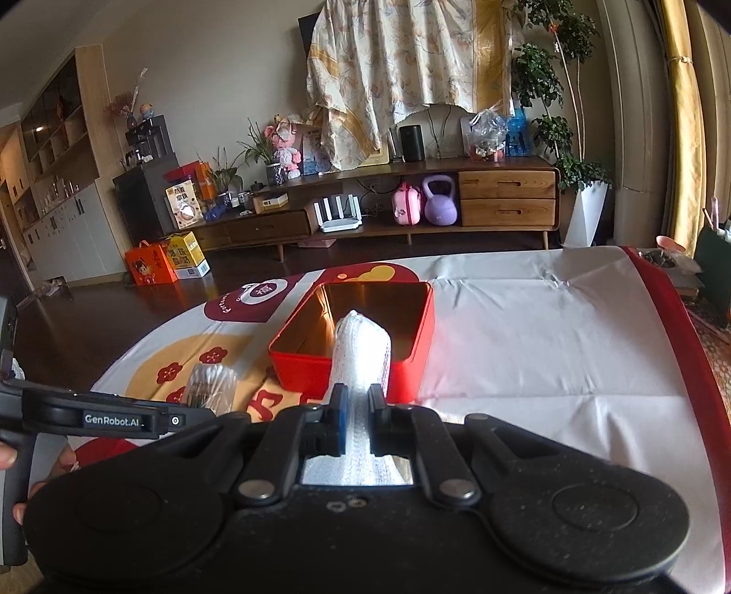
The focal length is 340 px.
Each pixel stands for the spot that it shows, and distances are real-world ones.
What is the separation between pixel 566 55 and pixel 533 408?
70.20 inches

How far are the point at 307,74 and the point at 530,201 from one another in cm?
145.6

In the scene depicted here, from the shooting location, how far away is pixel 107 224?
2335 millimetres

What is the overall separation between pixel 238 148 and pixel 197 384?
2.289 metres

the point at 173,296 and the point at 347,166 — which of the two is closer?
the point at 347,166

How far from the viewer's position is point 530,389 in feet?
1.183

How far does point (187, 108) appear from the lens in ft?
6.370

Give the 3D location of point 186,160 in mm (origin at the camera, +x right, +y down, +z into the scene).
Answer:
(-1331, -1165, 2201)

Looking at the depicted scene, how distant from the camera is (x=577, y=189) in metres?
1.364

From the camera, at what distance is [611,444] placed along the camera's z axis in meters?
0.262

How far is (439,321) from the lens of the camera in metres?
0.508

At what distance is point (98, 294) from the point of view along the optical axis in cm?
250.8

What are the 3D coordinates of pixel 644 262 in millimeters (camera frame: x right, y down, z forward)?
(474, -81, 413)

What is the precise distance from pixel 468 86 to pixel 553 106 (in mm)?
470

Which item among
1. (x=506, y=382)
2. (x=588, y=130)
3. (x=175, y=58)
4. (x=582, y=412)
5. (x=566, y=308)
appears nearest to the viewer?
(x=582, y=412)

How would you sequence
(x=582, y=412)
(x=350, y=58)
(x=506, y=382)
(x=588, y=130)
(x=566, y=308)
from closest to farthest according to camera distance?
(x=582, y=412)
(x=506, y=382)
(x=566, y=308)
(x=588, y=130)
(x=350, y=58)

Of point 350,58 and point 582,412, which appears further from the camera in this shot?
point 350,58

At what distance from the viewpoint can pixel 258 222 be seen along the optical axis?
197.6 cm

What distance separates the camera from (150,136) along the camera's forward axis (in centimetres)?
203.1

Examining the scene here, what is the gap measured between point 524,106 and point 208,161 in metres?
2.130

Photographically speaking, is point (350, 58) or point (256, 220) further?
point (256, 220)

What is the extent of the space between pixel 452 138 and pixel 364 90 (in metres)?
0.578

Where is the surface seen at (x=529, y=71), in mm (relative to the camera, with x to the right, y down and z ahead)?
(817, -1146, 1174)
